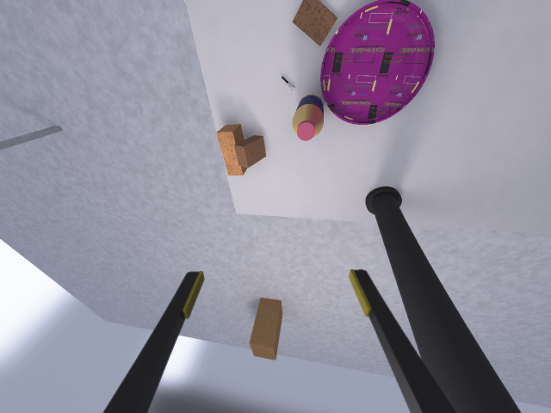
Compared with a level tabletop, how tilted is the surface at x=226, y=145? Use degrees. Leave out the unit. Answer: 0
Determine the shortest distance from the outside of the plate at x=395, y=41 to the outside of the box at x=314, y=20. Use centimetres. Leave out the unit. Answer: 1.4
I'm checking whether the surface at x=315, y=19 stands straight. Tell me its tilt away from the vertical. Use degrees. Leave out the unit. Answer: 90
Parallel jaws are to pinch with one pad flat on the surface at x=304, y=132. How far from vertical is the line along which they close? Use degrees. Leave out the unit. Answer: 0
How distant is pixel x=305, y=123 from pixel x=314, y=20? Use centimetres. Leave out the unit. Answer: 21.2
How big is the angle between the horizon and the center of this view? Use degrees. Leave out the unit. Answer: 51
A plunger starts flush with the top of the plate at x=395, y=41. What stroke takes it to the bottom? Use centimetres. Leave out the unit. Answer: 1.8
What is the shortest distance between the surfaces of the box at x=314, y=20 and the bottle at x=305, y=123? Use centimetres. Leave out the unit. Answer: 8.3
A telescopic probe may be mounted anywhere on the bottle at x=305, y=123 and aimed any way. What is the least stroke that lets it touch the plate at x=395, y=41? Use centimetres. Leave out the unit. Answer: 0.7
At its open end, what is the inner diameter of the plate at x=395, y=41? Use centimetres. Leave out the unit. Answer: 19.0
